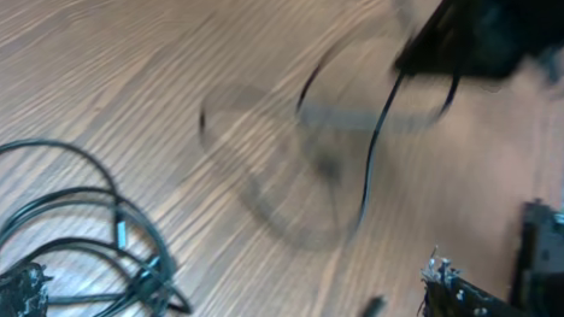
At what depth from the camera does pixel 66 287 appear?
11.31 inches

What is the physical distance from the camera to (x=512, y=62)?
27.5 cm

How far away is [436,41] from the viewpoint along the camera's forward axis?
1.039ft

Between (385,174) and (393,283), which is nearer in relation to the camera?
(393,283)

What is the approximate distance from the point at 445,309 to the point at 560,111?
0.803m

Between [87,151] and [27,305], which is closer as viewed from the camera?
[27,305]

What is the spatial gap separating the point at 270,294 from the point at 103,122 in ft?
0.737

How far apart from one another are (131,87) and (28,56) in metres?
0.102

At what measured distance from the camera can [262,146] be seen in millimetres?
426

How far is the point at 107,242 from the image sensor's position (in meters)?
0.314

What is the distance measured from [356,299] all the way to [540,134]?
1.577ft

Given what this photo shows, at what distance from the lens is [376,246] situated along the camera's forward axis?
1.420ft

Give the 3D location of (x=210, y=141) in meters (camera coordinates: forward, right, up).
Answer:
(0.402, -0.075, 0.018)

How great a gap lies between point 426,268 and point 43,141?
1.342 ft

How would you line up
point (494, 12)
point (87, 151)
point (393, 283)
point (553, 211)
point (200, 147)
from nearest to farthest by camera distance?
point (494, 12) < point (87, 151) < point (200, 147) < point (393, 283) < point (553, 211)

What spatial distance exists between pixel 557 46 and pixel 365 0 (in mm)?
433

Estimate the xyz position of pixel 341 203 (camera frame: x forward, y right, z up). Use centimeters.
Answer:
(43.8, 6.4, -4.8)

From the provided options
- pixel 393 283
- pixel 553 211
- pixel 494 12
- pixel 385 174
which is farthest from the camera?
pixel 553 211

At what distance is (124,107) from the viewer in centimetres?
37.6

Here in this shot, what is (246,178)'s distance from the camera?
0.400 meters

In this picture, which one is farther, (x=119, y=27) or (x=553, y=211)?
(x=553, y=211)

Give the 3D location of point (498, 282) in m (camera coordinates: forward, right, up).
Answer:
(0.484, 0.250, -0.144)

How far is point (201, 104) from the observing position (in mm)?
417
